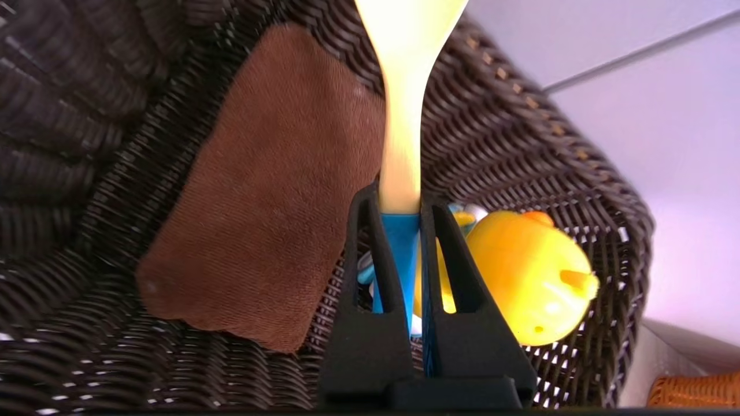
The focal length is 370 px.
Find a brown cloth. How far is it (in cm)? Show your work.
Pixel: (237, 263)
Edges: (207, 329), (343, 65)
Apparent size = sqrt((343 - 207)^2 + (329 - 65)^2) = 297 px
Physical size: about 12.4 cm
Distance from the camera = focal length * physical size / apparent size = 370 * 12.4 / 297 = 15.4 cm
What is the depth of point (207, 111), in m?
0.201
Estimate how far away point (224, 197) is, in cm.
14.0
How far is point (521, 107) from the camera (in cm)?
17.7
